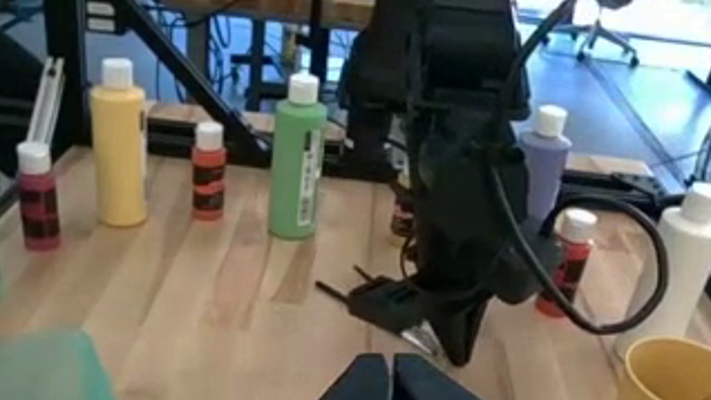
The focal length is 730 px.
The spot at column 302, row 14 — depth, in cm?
I'd estimate 180.7 cm.

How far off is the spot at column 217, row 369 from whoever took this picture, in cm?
Roughly 55.1 cm.

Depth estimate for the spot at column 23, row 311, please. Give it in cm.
The depth is 58.5 cm.

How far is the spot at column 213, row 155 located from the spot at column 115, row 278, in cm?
~16.3 cm

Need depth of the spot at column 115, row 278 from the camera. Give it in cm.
Depth: 64.5 cm.

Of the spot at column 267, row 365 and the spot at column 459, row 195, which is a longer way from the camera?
The spot at column 267, row 365 is the more distant one.

